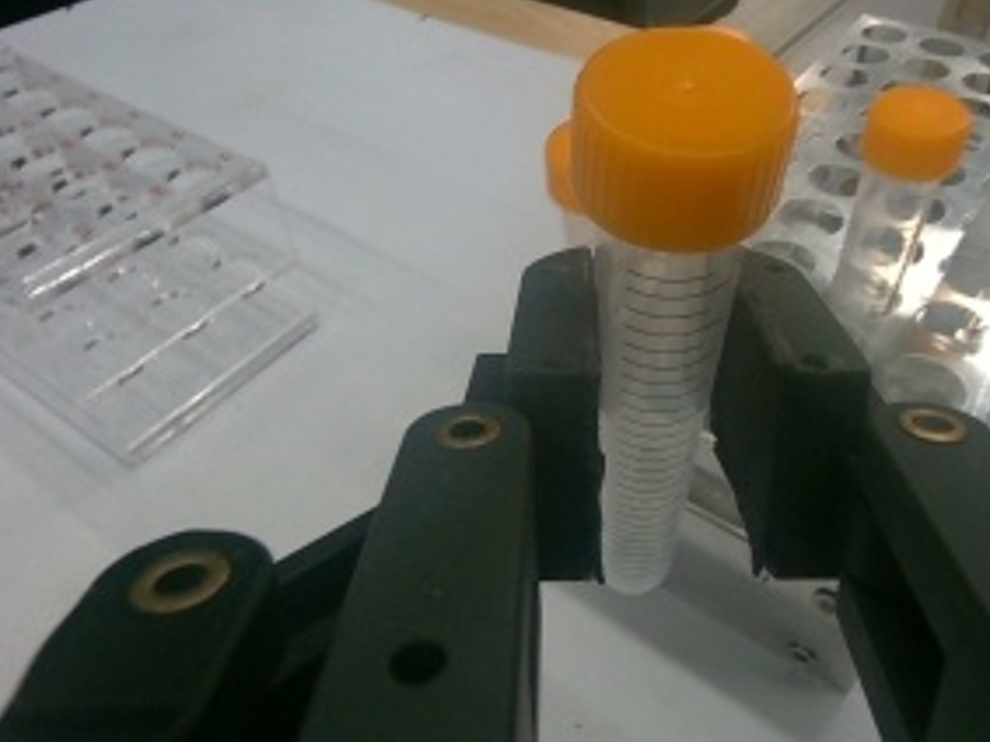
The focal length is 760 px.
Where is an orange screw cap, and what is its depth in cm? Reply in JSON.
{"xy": [918, 120], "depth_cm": 15.3}
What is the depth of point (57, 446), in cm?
24.6
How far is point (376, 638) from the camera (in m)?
0.05
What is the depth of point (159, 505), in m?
0.23
